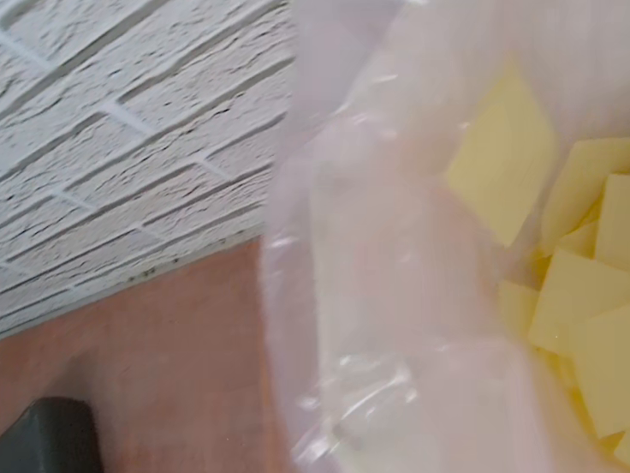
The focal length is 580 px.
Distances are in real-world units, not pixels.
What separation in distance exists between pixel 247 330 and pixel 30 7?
13.29 inches

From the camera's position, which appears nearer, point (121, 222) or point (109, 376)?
point (121, 222)

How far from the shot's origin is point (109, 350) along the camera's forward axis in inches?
28.38

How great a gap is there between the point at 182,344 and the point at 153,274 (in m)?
0.105

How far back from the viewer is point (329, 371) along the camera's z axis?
6.28 inches

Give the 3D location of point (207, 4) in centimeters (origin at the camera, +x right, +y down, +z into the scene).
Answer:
(-6.6, -13.3, 36.3)

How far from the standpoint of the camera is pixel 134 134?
47.5 cm

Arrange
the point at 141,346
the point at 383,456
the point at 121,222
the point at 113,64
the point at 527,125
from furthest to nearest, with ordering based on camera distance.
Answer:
the point at 141,346 > the point at 121,222 > the point at 113,64 > the point at 527,125 > the point at 383,456

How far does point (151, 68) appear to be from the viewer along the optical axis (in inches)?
16.08

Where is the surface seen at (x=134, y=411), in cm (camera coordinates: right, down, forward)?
(-20.4, 18.7, 66.2)

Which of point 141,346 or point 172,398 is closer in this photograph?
point 172,398

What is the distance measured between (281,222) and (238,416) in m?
0.423

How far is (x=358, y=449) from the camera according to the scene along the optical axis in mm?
154

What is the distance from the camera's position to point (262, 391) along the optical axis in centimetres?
56.1

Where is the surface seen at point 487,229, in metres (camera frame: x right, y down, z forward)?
(0.067, -0.002, 0.222)

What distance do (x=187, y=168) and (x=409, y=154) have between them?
35.7 centimetres

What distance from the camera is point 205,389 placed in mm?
607

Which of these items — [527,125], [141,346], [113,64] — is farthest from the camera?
[141,346]

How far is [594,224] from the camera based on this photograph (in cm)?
29.9

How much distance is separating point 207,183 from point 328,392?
40.9cm

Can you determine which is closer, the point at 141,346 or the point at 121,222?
the point at 121,222

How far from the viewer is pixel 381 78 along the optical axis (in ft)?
0.610

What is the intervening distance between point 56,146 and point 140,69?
0.394ft
